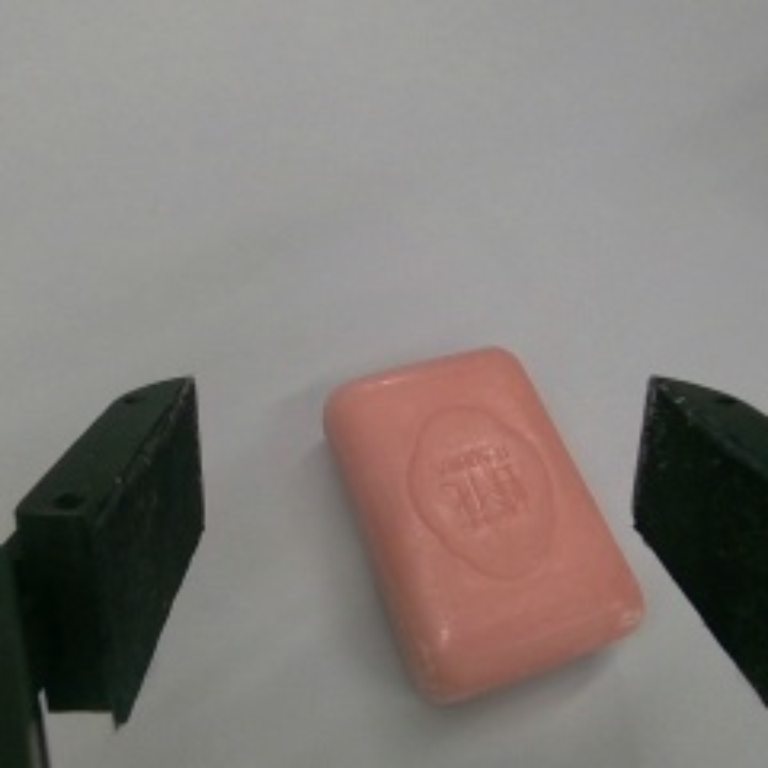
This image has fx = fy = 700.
For the pink soap bar, is its width over 1.5 inches?
(a) Yes
(b) No
Answer: (a)
Could you tell me how long the pink soap bar is in the real world?
(a) 2.9 inches
(b) 1.3 inches
Answer: (a)
